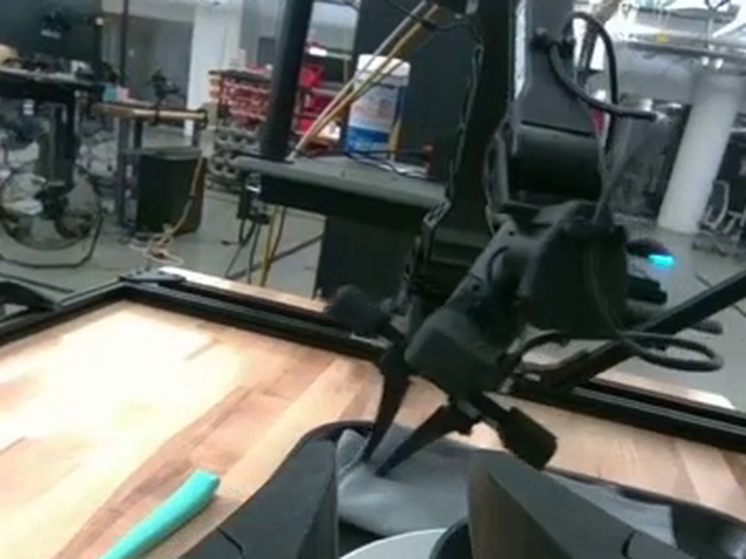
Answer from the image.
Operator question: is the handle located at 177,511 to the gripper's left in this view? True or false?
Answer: true
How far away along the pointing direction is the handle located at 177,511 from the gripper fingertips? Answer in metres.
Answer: 0.259 metres
